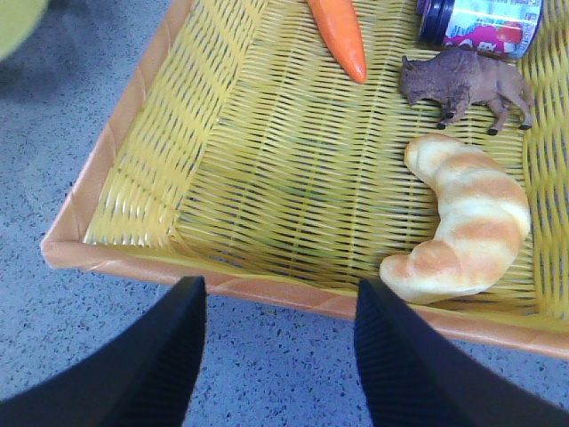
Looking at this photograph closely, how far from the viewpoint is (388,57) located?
348mm

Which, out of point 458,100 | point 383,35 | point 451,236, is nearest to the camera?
point 451,236

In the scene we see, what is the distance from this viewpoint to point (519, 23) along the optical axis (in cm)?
31.1

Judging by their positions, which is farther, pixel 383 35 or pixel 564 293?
pixel 383 35

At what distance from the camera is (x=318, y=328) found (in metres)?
0.256

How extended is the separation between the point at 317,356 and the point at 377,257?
0.069 meters

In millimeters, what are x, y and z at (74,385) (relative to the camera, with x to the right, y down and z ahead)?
(-31, 27, 65)

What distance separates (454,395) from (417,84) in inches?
11.34

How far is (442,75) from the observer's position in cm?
31.1

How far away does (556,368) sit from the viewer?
24.8 cm

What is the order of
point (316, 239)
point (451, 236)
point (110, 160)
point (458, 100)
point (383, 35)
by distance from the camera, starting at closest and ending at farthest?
point (110, 160) → point (451, 236) → point (316, 239) → point (458, 100) → point (383, 35)

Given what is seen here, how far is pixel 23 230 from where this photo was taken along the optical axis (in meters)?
0.289

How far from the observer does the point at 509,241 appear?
23.8 cm

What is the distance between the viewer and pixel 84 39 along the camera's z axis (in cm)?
37.5

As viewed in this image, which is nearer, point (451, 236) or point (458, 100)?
point (451, 236)

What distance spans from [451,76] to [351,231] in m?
0.133

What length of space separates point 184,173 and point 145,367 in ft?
0.732

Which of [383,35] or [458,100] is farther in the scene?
[383,35]

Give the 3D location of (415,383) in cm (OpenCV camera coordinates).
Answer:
(2.2, 2.9, 7.2)

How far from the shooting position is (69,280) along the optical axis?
0.272 metres

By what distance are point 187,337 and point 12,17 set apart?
13.41 inches

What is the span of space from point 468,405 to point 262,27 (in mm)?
346

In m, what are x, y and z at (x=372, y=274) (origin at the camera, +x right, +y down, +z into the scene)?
(0.055, 0.043, 0.264)
